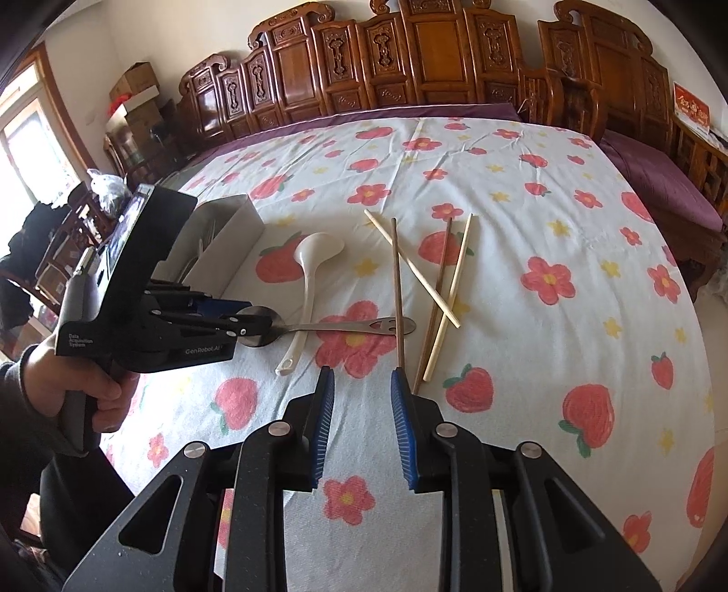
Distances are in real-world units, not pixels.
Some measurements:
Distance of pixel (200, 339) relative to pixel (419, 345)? about 0.153m
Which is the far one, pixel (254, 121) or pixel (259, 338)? pixel (254, 121)
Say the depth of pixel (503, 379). about 0.175m
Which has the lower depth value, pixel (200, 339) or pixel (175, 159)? pixel (200, 339)
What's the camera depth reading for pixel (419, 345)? about 0.207m
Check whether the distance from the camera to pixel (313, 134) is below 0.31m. no
